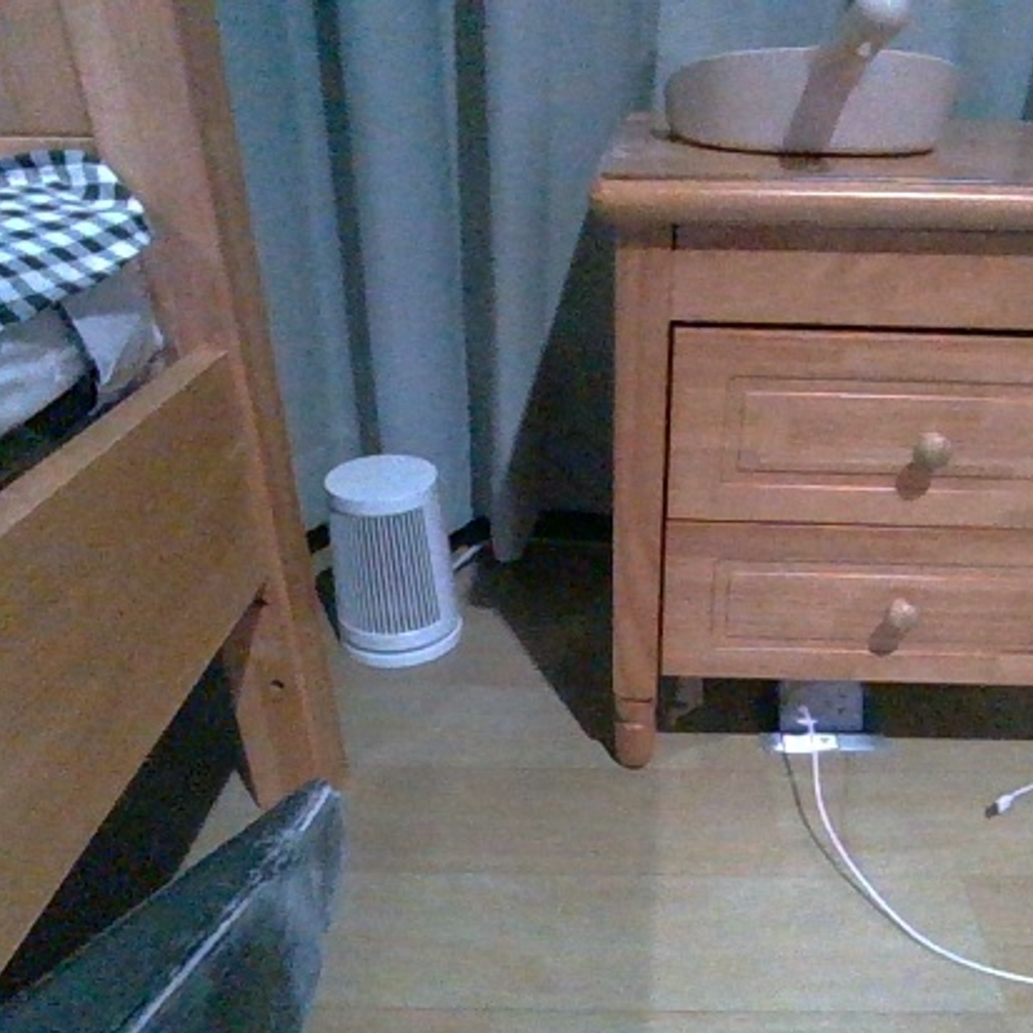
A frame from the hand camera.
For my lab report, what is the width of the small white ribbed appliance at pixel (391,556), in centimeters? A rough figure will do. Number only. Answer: 11
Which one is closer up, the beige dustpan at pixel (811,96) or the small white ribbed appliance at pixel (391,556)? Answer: beige dustpan
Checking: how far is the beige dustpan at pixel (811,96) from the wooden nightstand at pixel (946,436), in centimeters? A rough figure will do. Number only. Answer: 25
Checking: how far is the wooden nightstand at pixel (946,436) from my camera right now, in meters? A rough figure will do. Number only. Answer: 0.72
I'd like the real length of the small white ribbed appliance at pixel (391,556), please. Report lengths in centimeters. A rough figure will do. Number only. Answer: 21
